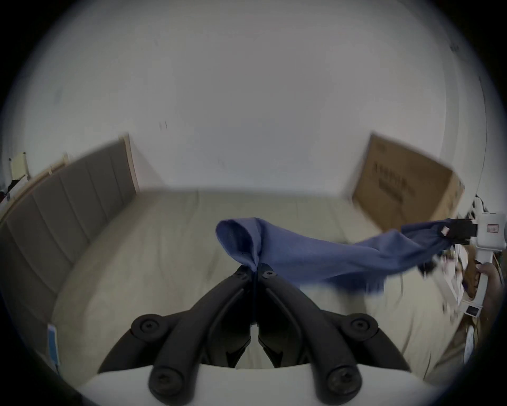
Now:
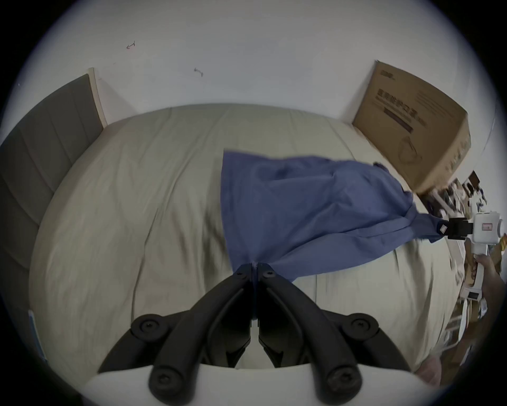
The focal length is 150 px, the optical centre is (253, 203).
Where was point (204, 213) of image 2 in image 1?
hidden
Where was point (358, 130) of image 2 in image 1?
[356, 204]
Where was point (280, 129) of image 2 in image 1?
[284, 223]
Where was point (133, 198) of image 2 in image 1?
[177, 281]
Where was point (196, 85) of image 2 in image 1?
[218, 171]
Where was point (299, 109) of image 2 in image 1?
[304, 191]
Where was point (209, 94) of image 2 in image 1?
[228, 180]
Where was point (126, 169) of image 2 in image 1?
[167, 253]
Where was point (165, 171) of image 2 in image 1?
[200, 263]
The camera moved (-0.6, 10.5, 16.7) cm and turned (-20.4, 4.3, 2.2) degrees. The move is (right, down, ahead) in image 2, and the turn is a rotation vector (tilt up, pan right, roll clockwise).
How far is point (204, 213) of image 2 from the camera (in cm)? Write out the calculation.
Same point in image 1: hidden, so can't triangulate
Depth ≈ 23.4 cm
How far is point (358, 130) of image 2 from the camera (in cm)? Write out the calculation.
Same point in image 1: (356, 204)
Lens distortion: too large to triangulate
Depth ≈ 68.5 cm
